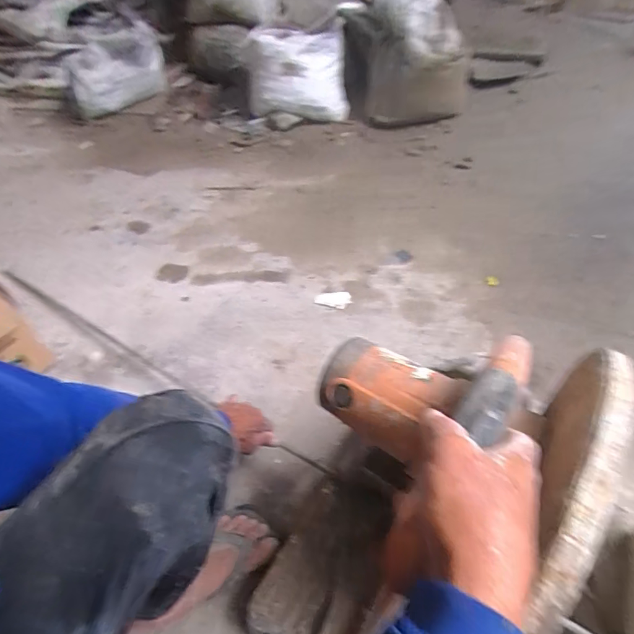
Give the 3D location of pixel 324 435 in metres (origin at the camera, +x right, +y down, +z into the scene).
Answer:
(0.014, 0.230, 0.827)

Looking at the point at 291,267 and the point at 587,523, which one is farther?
the point at 291,267

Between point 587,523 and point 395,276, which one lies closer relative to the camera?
point 587,523

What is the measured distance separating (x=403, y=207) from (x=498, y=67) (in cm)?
102.7

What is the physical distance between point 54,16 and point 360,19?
4.714 feet

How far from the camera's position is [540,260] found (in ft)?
3.615

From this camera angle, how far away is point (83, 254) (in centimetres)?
123.0

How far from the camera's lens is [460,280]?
3.529 ft

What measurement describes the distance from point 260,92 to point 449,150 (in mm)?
783

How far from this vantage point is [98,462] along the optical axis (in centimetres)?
31.7

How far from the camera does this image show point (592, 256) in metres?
1.119

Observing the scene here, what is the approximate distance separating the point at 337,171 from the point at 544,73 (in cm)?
109.6

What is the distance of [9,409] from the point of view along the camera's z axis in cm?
35.5

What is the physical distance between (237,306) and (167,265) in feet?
0.876

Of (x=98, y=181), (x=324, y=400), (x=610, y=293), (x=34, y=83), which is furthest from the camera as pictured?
(x=34, y=83)

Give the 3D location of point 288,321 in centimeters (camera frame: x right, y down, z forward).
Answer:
(-6.9, 1.1, 101.7)

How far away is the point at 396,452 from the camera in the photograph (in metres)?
0.469

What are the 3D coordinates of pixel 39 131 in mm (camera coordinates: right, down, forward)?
(-1136, -761, 1753)

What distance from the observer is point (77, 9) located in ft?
6.710

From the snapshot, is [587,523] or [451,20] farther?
[451,20]

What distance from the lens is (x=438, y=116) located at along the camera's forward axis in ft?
5.116

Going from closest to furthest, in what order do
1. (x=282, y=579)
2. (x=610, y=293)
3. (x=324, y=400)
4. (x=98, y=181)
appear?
1. (x=324, y=400)
2. (x=282, y=579)
3. (x=610, y=293)
4. (x=98, y=181)

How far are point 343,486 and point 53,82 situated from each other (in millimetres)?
2248
